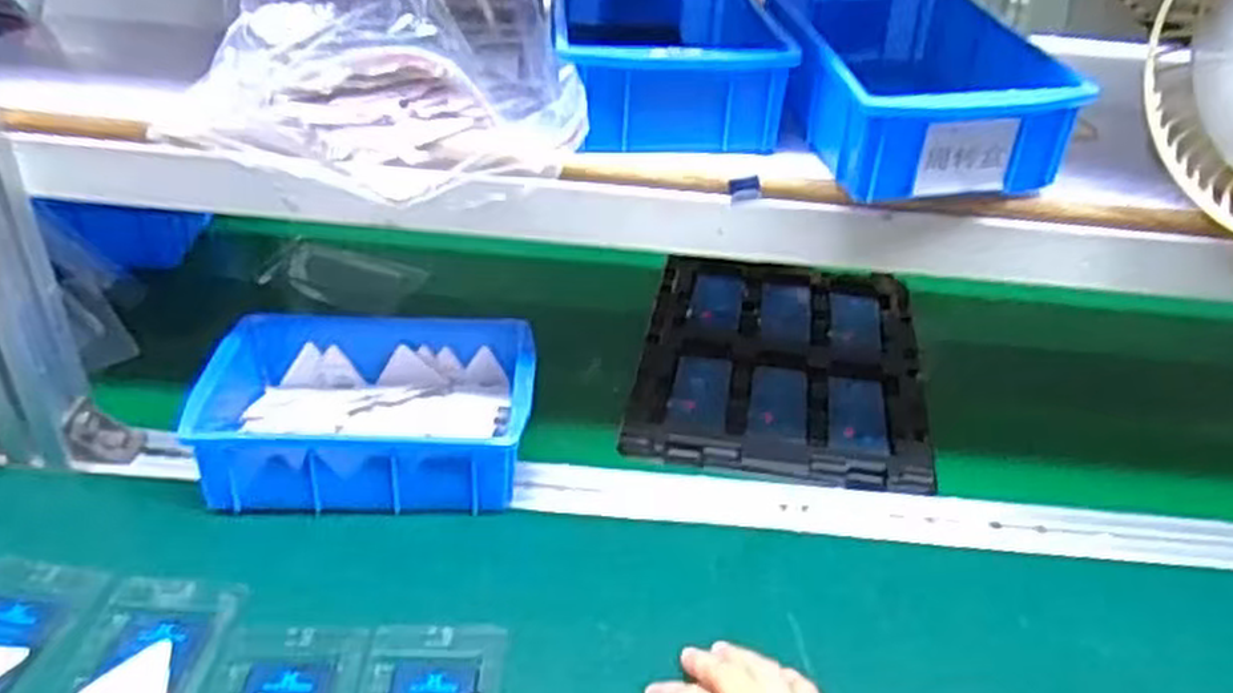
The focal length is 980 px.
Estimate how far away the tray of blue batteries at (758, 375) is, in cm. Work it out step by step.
Opposite edges: (618, 436), (936, 468)
Actual span ~ 25.5 cm
Span in pixels = sqrt((936 - 618)**2 + (468 - 436)**2) = 320 px
Distance = focal length * actual span / span in pixels = 980 * 25.5 / 320 = 78.1 cm
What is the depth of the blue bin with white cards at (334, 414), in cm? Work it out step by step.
Opposite edges: (180, 414), (530, 414)
Actual span ~ 23.3 cm
Span in pixels = 530 - 180 = 350 px
Distance = focal length * actual span / span in pixels = 980 * 23.3 / 350 = 65.2 cm
